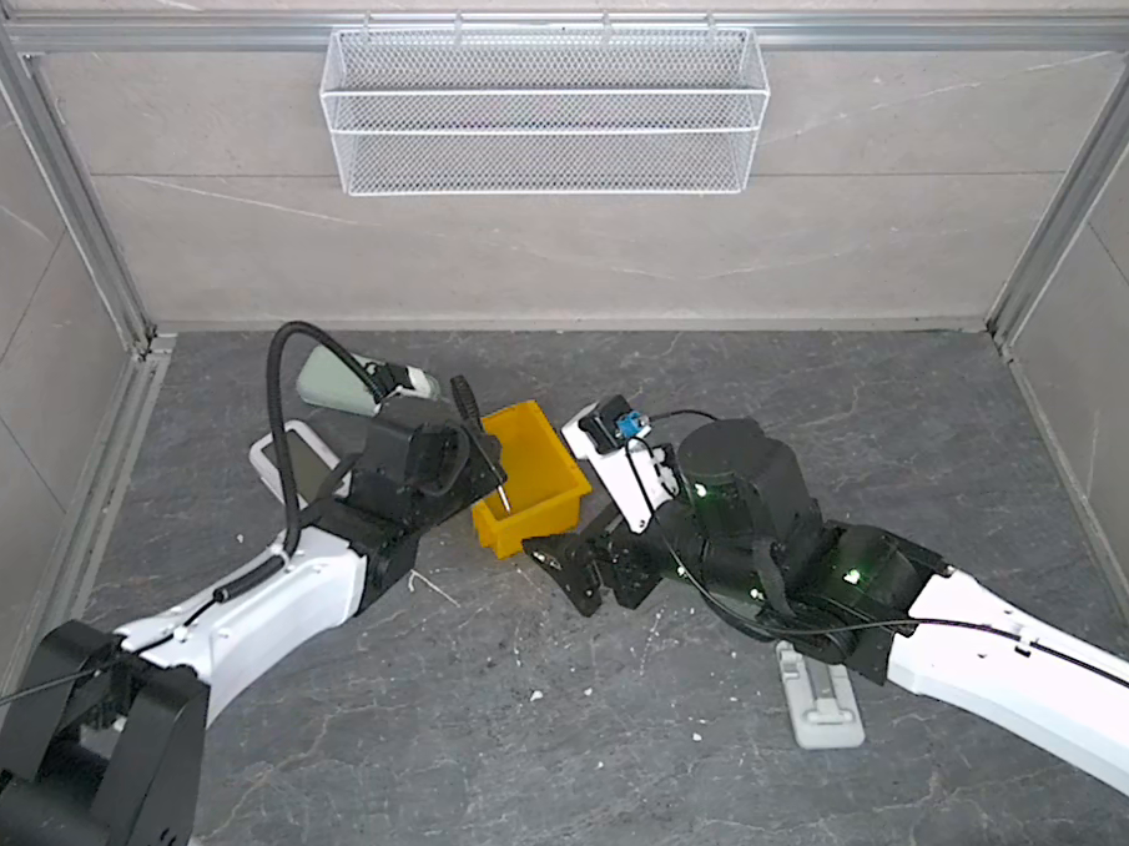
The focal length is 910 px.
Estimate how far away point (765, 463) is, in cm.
54.0
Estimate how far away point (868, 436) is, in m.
1.124
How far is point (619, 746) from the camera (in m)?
0.874
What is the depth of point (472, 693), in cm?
91.1
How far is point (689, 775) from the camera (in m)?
0.858
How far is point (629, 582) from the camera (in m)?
0.654
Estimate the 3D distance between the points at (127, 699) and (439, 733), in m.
0.447
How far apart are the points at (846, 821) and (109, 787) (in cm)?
66.3
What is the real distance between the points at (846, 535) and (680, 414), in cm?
13.4
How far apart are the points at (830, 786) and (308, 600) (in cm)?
55.6
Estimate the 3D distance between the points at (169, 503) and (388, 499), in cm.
48.0
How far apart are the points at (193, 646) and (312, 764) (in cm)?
43.1
